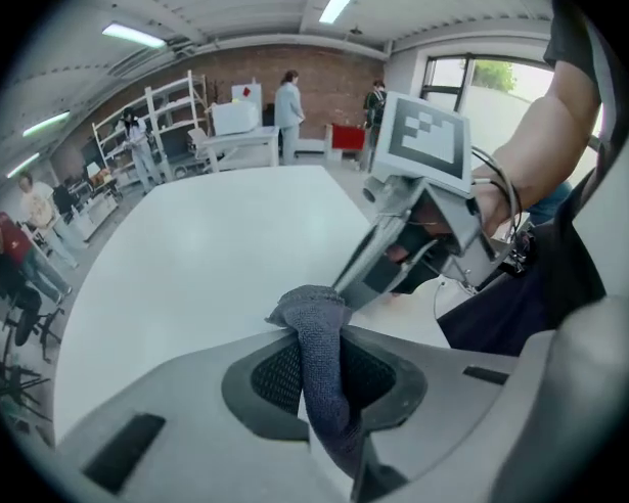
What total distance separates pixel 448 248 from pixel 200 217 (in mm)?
394

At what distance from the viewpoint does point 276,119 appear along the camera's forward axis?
211.3 centimetres

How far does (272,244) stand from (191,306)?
0.482 feet

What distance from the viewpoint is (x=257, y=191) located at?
0.364m

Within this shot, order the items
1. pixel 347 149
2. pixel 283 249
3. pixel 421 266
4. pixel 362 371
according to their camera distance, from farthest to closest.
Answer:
pixel 347 149 → pixel 283 249 → pixel 421 266 → pixel 362 371

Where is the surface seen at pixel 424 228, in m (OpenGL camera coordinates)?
(0.079, 0.016, -0.096)

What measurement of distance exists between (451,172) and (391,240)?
6.0 cm

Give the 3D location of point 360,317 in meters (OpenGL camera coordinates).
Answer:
(0.055, -0.080, -0.175)

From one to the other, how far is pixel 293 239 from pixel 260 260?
0.218 ft

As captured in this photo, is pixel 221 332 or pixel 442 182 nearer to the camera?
pixel 442 182

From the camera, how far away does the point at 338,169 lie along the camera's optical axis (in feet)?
9.672

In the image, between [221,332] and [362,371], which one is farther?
[221,332]

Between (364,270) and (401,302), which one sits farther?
(401,302)

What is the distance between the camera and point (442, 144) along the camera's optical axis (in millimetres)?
70

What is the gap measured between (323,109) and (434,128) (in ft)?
14.359

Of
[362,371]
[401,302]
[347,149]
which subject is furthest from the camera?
[347,149]

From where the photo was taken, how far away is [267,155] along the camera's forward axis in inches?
53.50

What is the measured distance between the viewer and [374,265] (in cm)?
10.5

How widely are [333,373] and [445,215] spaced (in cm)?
12.0

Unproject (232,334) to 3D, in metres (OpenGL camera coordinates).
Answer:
(-0.091, -0.093, -0.149)

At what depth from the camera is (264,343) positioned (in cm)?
7.7

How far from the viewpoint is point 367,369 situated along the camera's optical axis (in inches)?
2.65

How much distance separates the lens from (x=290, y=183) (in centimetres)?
40.9
